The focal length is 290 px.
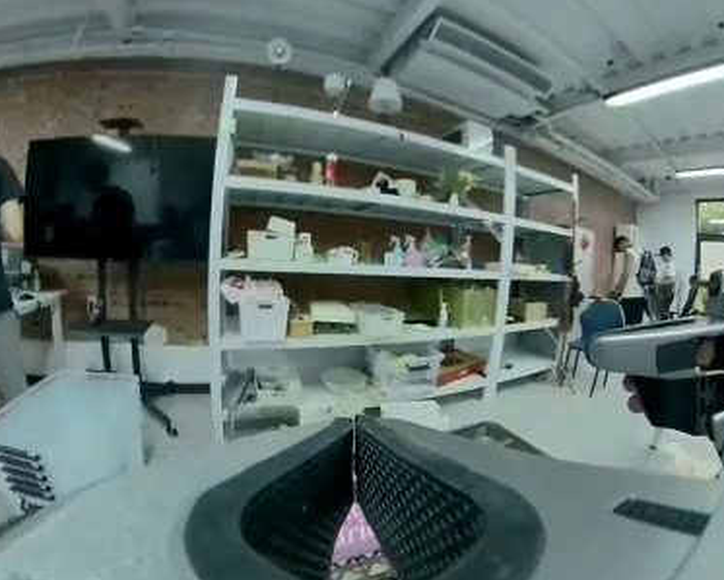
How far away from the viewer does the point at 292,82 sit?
190.3 centimetres

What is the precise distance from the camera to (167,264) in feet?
5.767

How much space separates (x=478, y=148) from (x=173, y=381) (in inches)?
109.22

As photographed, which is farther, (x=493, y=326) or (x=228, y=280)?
(x=493, y=326)

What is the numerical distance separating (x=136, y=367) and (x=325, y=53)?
283.6 cm

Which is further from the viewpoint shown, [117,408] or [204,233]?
[204,233]

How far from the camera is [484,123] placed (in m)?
2.508

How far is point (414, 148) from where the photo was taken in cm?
180.2

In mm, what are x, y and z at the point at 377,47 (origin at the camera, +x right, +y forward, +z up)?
(147, 1895, 1907)

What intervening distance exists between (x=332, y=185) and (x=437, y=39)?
1.265 metres

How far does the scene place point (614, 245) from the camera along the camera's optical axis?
3.899 m

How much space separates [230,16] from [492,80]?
6.814 feet

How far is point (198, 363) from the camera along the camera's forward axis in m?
1.901

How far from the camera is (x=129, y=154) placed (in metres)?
1.230

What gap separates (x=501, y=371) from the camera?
2.313 m

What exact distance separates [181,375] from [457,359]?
6.894 feet

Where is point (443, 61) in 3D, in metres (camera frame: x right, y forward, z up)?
(0.605, 1.728, 1.624)

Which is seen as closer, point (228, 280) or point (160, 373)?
point (228, 280)

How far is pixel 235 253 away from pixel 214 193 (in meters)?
0.327

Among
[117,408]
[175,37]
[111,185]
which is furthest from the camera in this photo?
[175,37]

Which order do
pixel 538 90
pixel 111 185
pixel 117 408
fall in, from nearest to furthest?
1. pixel 117 408
2. pixel 111 185
3. pixel 538 90

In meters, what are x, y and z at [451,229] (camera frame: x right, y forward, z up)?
(0.800, 2.540, 0.532)

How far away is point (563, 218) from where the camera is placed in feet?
10.394
